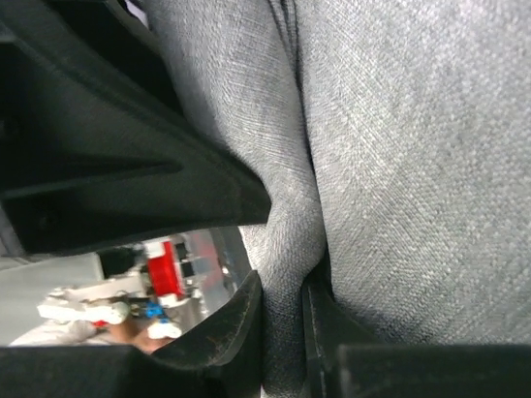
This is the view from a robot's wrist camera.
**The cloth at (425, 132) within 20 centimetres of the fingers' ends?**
yes

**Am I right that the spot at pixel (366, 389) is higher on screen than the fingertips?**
no

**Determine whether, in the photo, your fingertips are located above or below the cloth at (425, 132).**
below

